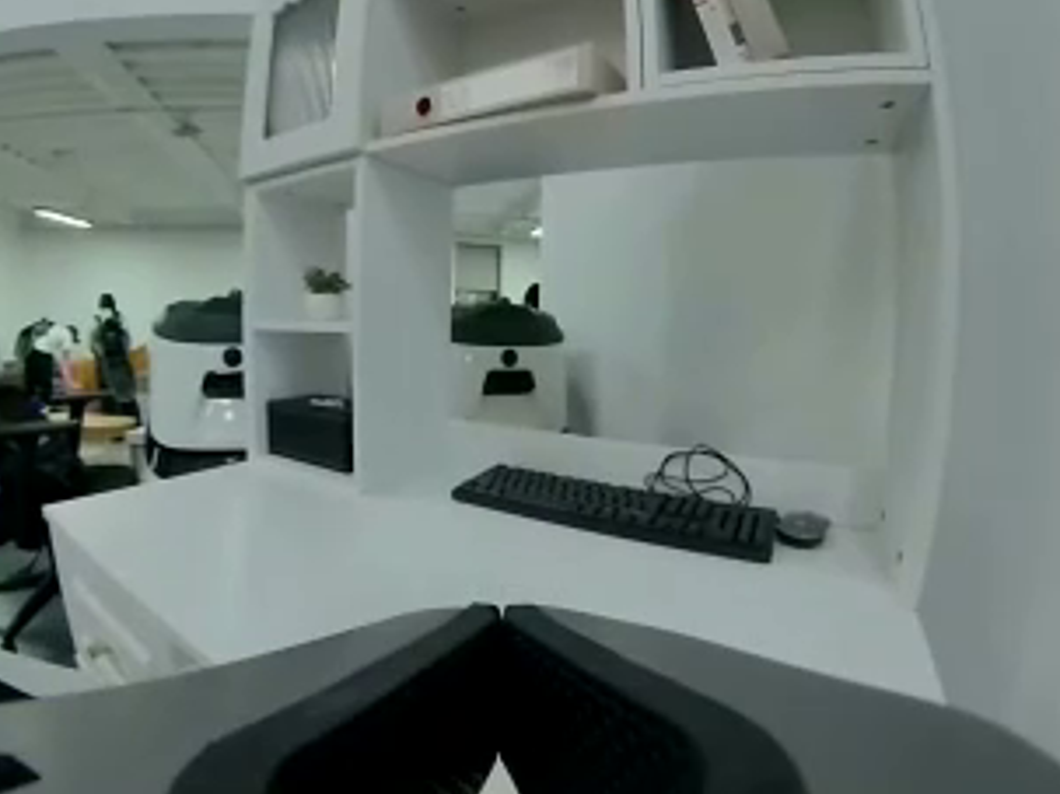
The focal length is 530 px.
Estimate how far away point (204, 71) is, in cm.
273.2
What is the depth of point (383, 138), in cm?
70.4
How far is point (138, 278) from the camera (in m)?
4.790
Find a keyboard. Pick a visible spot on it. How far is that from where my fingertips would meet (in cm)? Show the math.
Where the fingertips would meet: at (470, 608), depth: about 10.7 cm
Keyboard: at (673, 522), depth: about 64.5 cm
Forward = object depth - fingertip depth = 64.5 - 10.7 = 53.8 cm
Right of the fingertips: about 22.6 cm
Down from the fingertips: about 15.6 cm
Straight-line distance = sqrt(forward^2 + right^2 + down^2) = sqrt(53.8^2 + 22.6^2 + 15.6^2) = 60.4 cm
